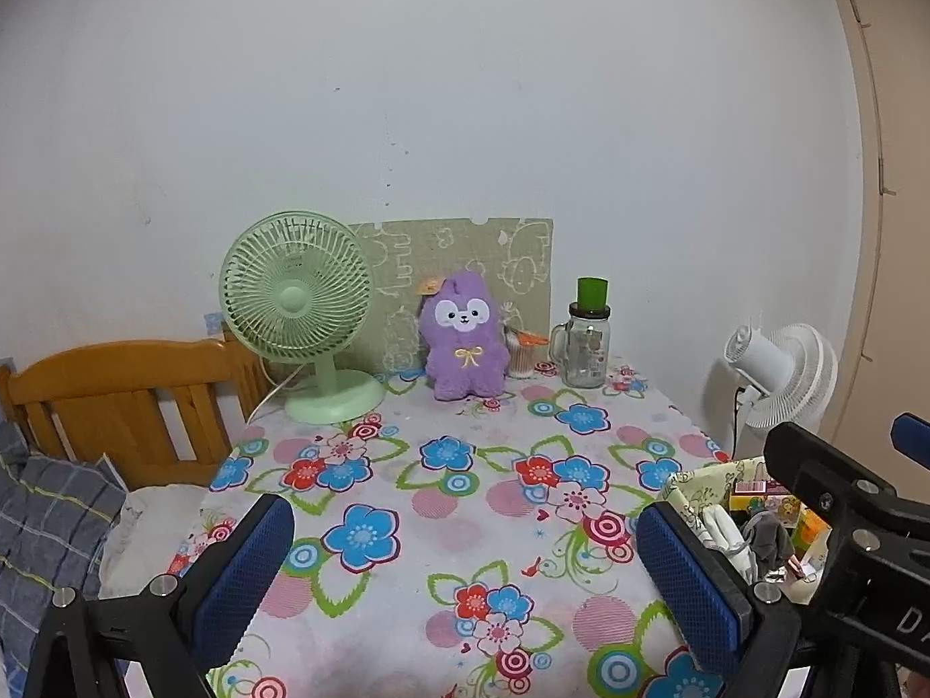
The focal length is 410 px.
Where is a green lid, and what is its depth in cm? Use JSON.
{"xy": [590, 287], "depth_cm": 65.4}
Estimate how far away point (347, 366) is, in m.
0.795
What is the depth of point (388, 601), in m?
0.334
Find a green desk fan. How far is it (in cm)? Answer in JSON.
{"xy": [296, 278], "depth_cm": 49.1}
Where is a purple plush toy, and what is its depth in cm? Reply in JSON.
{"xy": [459, 318], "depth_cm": 68.6}
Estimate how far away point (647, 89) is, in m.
0.627
